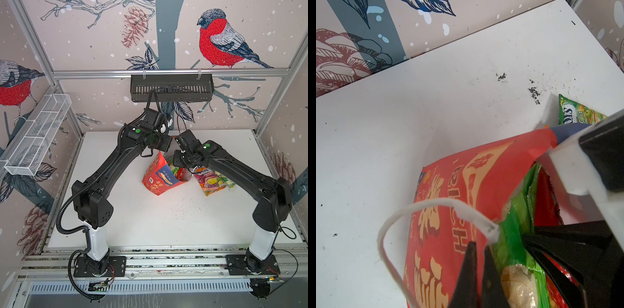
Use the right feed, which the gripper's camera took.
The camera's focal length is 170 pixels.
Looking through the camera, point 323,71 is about 35.8 cm away.
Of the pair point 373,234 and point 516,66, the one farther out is point 516,66.
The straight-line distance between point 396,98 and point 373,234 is 26.2 cm.
